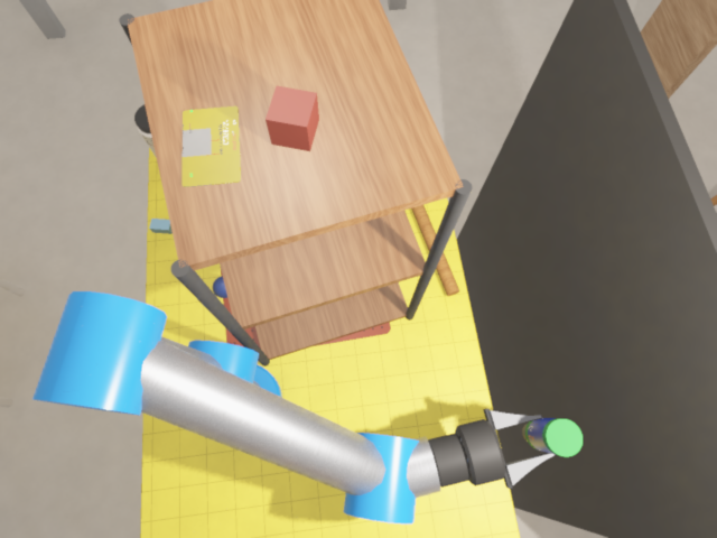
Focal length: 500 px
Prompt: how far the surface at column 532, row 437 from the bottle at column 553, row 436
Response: About 59 millimetres apart.

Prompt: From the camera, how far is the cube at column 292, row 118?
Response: 442 millimetres, roughly.

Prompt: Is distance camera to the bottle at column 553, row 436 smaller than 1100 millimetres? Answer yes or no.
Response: Yes.

